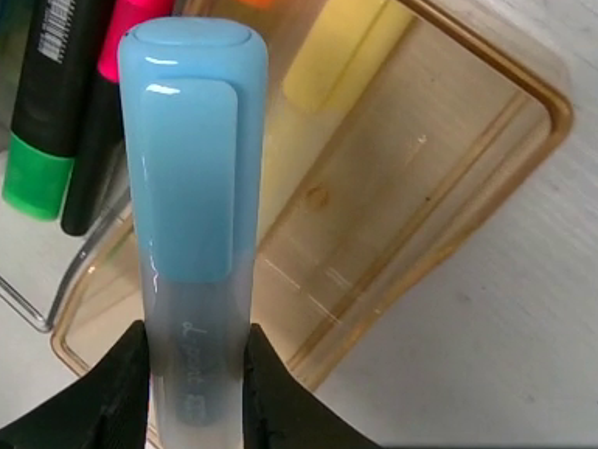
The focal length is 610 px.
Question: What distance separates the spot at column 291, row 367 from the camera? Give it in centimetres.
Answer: The spot at column 291, row 367 sits about 24.8 cm away.

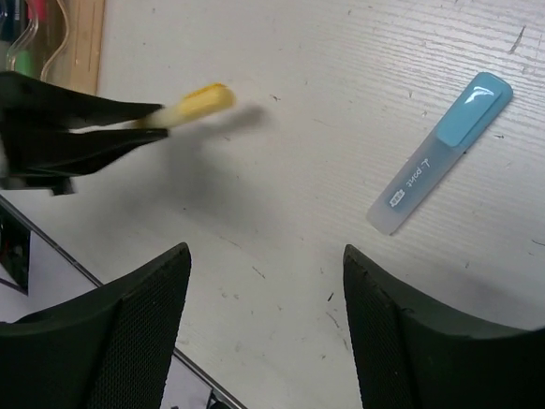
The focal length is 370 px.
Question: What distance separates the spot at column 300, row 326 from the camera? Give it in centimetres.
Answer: The spot at column 300, row 326 sits about 31.8 cm away.

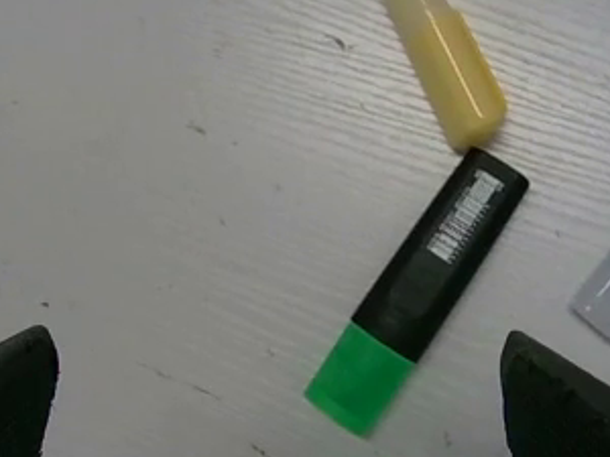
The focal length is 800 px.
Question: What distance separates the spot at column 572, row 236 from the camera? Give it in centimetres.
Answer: The spot at column 572, row 236 sits about 27.0 cm away.

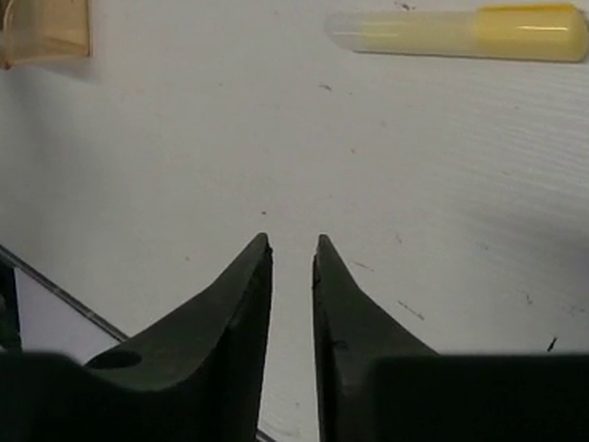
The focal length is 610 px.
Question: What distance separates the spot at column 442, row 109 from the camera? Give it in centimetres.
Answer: The spot at column 442, row 109 sits about 27.9 cm away.

